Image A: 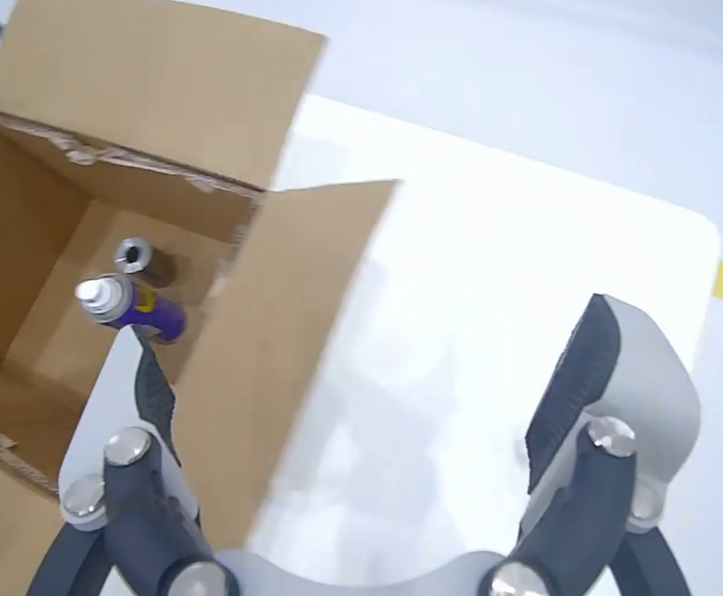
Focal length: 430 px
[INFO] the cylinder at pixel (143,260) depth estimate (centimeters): 42.5
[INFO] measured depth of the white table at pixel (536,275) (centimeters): 41.9
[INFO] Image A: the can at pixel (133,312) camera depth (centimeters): 38.6
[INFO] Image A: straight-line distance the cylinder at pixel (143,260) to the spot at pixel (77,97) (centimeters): 15.2
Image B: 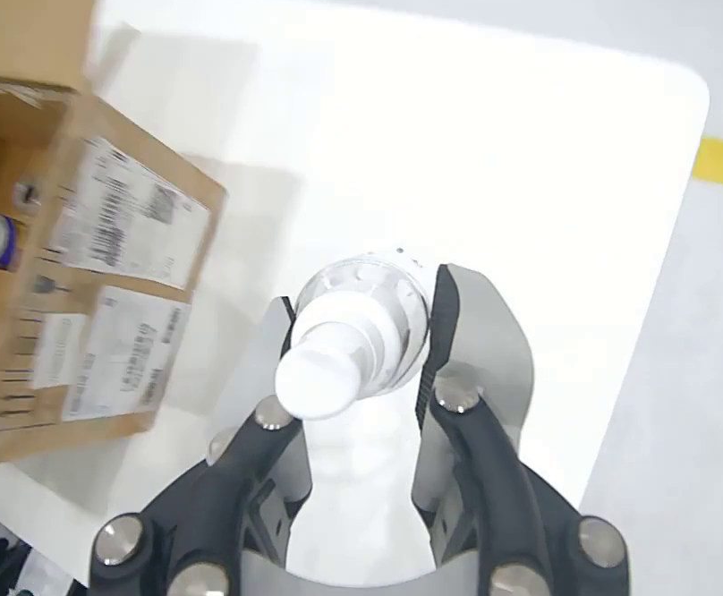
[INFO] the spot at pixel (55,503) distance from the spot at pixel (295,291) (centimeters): 30.3
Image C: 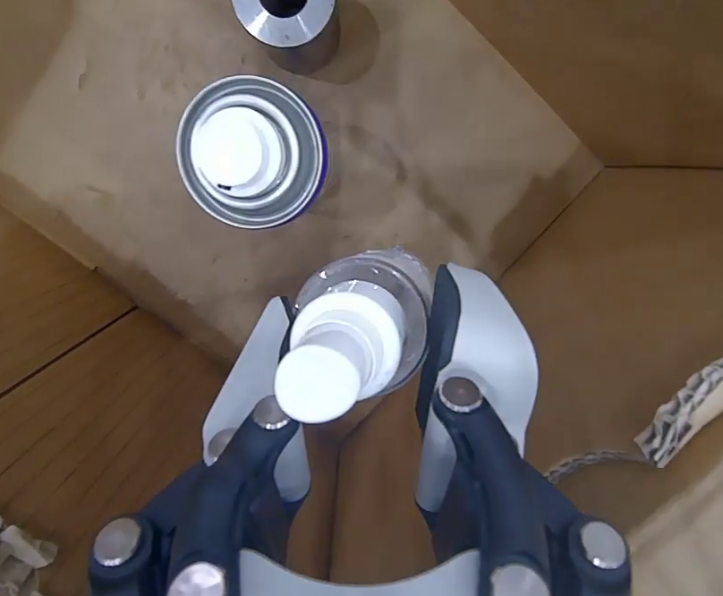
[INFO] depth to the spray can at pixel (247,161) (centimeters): 12.9
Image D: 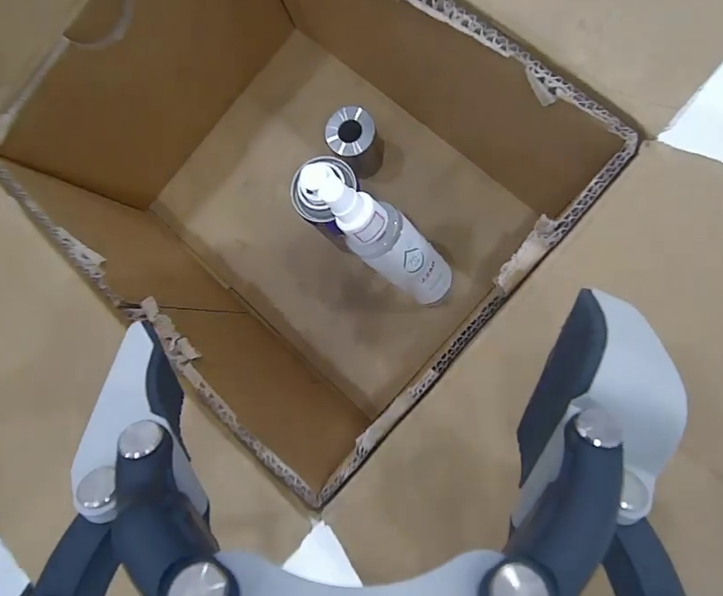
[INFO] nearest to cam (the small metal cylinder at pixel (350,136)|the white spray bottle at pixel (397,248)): white spray bottle
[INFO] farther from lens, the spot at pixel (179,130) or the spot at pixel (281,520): spot at pixel (179,130)
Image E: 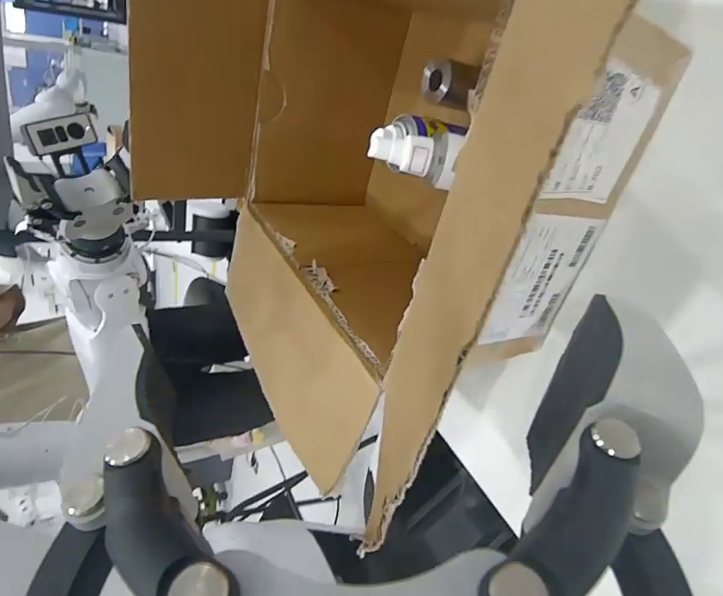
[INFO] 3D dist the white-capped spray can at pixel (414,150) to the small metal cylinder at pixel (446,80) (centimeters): 7.4
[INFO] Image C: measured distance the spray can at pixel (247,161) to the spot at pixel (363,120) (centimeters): 10.3
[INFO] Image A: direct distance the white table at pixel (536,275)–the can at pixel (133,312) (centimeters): 37.4
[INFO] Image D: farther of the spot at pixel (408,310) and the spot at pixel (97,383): spot at pixel (408,310)
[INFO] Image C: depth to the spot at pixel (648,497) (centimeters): 10.3
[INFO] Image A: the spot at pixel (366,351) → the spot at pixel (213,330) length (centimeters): 17.7
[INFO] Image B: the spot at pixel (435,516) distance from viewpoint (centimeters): 9.3
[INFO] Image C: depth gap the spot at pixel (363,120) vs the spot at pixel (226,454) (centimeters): 13.0
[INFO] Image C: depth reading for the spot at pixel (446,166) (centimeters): 22.1
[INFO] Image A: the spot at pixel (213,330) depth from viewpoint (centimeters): 27.6
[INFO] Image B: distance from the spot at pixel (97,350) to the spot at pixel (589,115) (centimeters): 41.6
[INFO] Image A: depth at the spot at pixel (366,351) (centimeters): 42.2
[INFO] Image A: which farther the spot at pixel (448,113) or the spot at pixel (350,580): spot at pixel (448,113)
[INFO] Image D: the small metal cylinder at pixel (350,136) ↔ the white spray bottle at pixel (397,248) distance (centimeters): 11.9
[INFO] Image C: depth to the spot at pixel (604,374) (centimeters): 13.5
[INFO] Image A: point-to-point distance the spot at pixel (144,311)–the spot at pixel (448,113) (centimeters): 103.7
